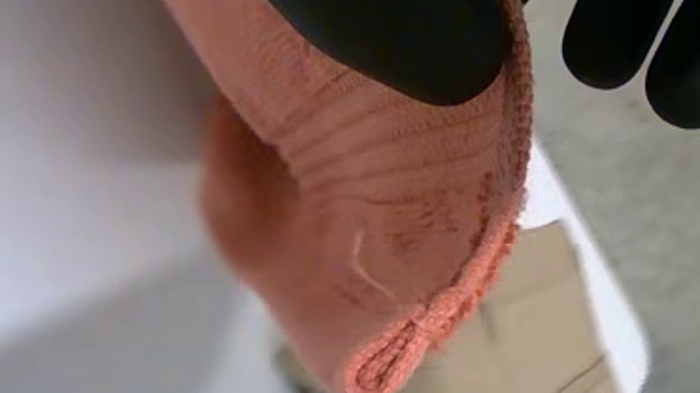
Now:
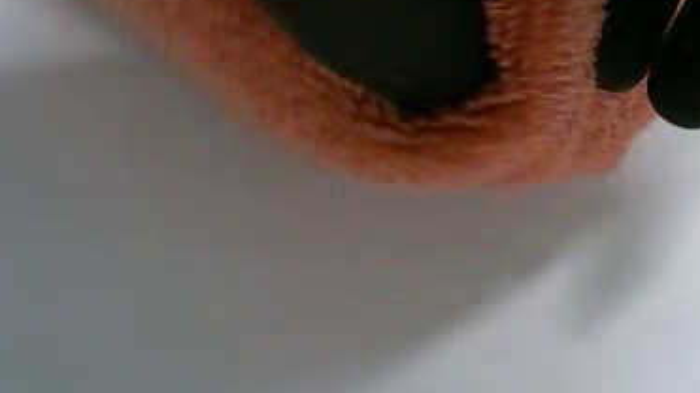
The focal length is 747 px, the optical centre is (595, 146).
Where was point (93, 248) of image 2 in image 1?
out of view
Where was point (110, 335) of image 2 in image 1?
out of view
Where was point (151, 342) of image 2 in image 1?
out of view
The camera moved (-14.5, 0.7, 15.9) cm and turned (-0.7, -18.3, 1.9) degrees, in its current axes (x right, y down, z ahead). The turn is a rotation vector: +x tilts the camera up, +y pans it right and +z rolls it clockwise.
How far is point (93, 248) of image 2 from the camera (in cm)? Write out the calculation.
In image 1: out of view, so can't triangulate
Depth ≈ 10.8 cm
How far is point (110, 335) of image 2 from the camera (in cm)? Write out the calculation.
In image 1: out of view, so can't triangulate
Depth ≈ 10.4 cm
